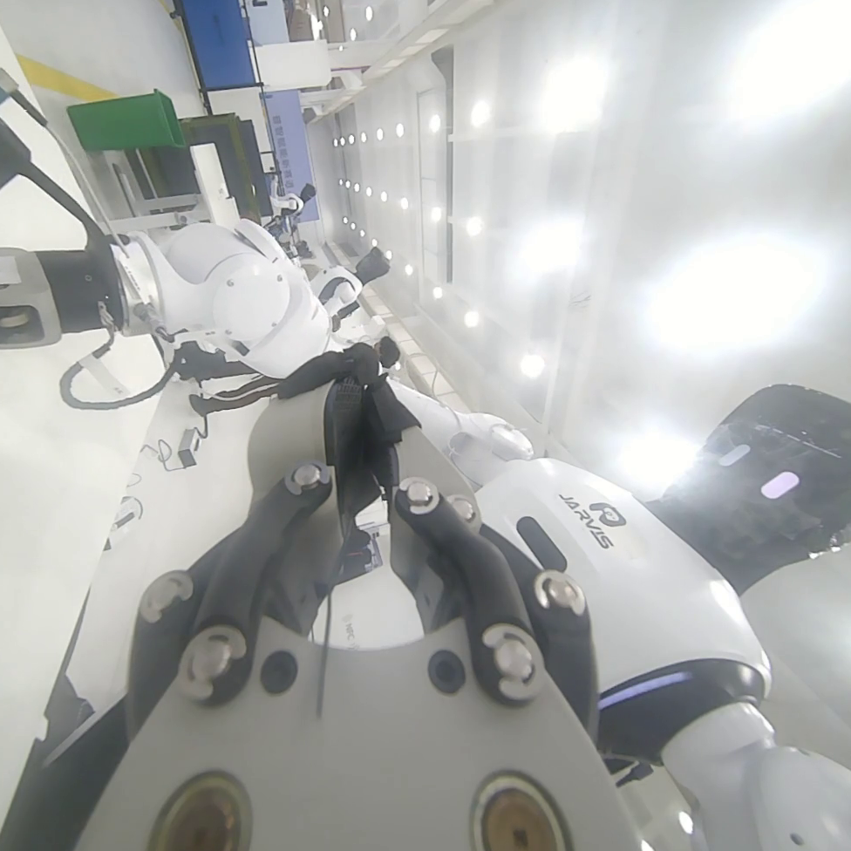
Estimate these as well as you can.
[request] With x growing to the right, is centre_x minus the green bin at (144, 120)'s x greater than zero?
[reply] Yes.
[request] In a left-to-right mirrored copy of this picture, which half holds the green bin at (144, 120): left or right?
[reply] Right.
